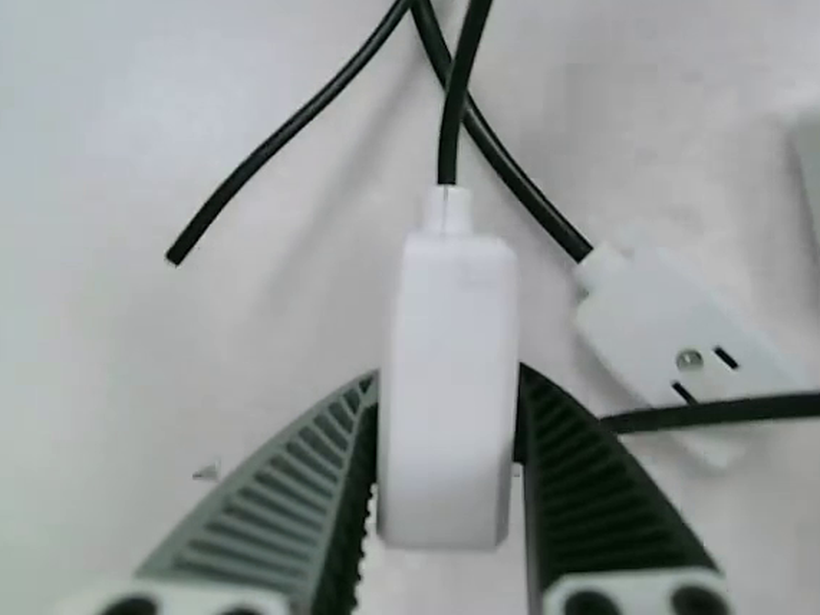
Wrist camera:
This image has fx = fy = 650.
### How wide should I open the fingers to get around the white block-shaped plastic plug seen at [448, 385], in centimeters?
2.2 centimeters

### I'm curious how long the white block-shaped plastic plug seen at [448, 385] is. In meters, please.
0.058 meters

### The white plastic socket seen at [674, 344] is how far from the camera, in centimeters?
12.2 centimeters

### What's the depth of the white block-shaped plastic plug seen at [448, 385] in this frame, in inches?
4.0 inches

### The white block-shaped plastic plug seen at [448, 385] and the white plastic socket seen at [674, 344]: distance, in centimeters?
4.7 centimeters

